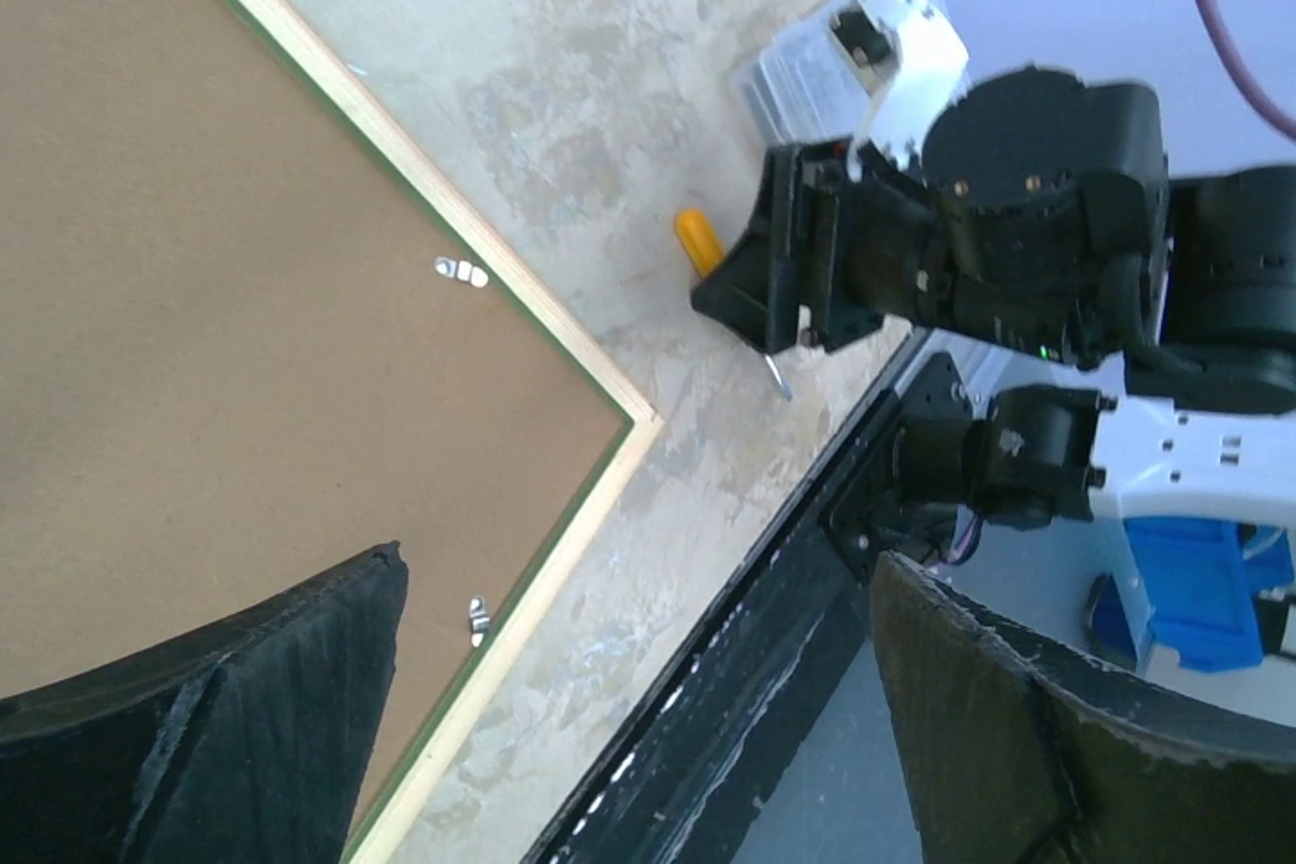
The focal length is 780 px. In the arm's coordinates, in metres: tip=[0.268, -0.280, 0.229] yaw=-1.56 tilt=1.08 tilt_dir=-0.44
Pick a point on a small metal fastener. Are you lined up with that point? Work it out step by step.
Small metal fastener: pixel (479, 620)
Going straight down, the gripper lands at: (327, 526)
Offset right in the image ≈ 0.067 m
Offset up in the image ≈ -0.043 m
Image right, in the arm's axes = (cos(yaw), sin(yaw)) = (cos(-1.56), sin(-1.56)) = (0.011, -1.000)
Image up, in the arm's axes = (-sin(yaw), cos(yaw)) = (1.000, 0.011)
Move = offset right * image right + offset up * image up = 0.067 * (0.011, -1.000) + (-0.043) * (1.000, 0.011) = (-0.042, -0.067) m
Target = tip + move = (0.268, -0.280) + (-0.042, -0.067) = (0.226, -0.347) m
Distance to move = sqrt((-0.042)^2 + (-0.067)^2) = 0.079 m
Lined up (within 0.02 m)? 0.079 >= 0.02, so no
